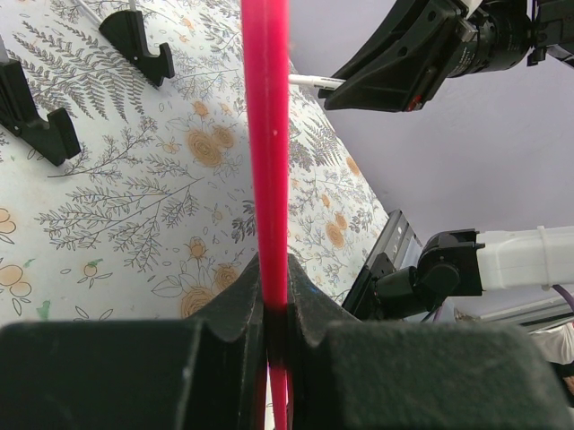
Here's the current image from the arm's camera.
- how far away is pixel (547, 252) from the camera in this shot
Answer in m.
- 0.36 m
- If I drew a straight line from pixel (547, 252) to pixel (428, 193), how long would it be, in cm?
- 34 cm
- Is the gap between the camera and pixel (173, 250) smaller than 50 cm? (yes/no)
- yes
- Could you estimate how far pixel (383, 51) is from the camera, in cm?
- 32 cm
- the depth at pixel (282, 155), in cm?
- 6 cm
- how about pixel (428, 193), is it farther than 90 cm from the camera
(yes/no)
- no
